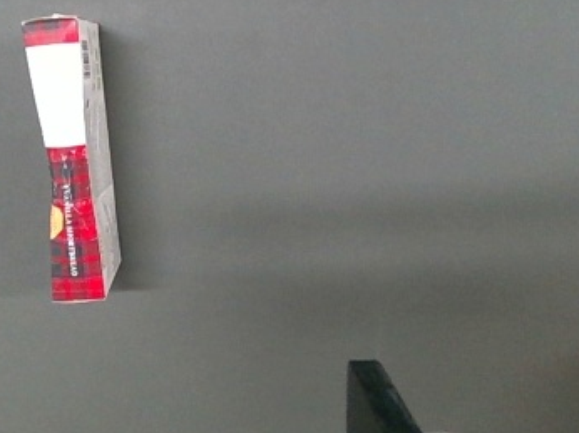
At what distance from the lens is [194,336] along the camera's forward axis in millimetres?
570

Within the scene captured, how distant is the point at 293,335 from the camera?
0.584m

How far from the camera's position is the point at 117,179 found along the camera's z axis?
53.4 cm

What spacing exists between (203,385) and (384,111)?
285 mm

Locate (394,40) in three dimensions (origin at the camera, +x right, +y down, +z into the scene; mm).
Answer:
(83, -141, 523)

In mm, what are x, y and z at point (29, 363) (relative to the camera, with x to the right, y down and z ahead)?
(-228, 130, 556)

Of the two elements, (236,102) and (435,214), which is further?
(435,214)

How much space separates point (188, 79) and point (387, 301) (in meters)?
0.257

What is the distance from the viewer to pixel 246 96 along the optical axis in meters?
0.520

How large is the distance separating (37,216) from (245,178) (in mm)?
183

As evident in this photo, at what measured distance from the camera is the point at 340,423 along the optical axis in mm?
652

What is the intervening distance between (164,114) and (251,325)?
199 mm

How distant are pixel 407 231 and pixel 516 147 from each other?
0.367 ft

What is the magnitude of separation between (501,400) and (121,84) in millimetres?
437

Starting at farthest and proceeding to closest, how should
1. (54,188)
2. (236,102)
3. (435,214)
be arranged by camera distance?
1. (435,214)
2. (236,102)
3. (54,188)

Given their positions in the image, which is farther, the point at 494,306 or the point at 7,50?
the point at 494,306

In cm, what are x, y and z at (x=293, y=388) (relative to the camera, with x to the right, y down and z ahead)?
(0.2, 15.3, 59.8)

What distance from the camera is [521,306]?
1.974ft

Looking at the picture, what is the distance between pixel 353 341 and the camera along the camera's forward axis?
1.983ft

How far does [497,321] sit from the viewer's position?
0.603 meters

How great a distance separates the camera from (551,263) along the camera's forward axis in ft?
1.949

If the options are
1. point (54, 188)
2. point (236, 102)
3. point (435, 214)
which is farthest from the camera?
point (435, 214)

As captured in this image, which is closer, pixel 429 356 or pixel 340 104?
pixel 340 104
